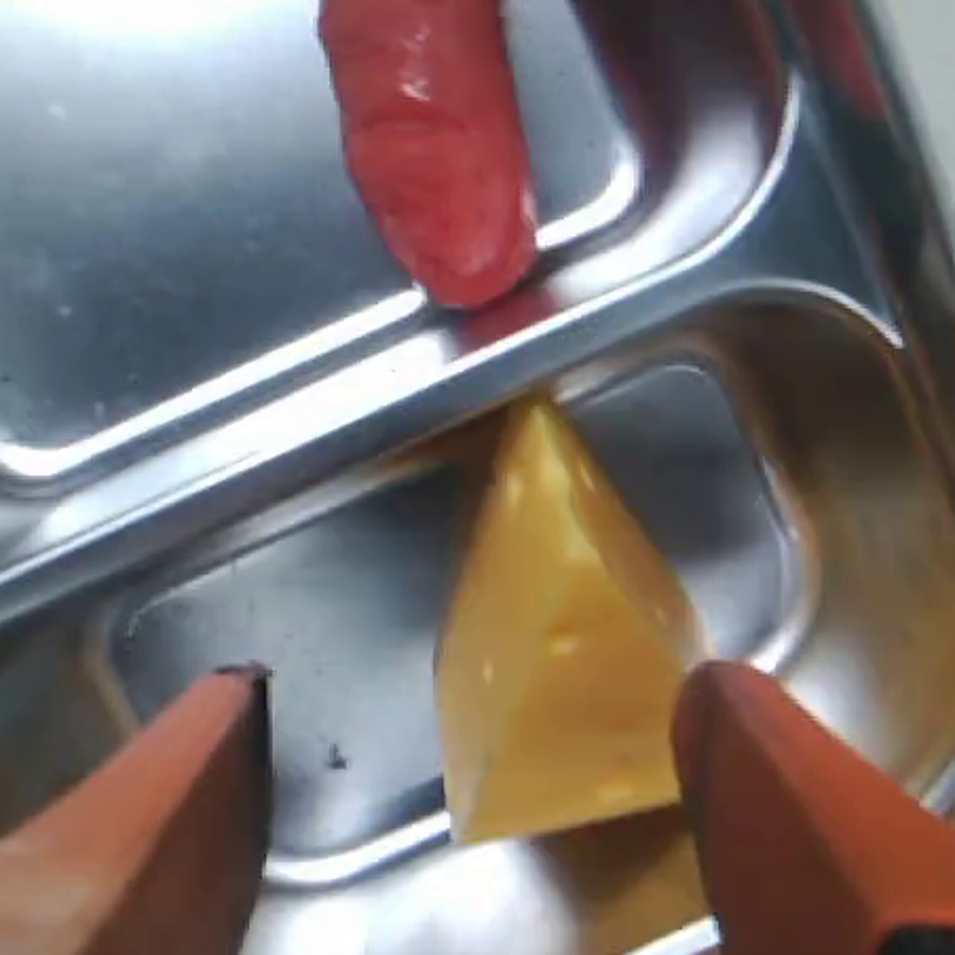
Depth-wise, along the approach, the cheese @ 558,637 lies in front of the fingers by 0.7 inches.
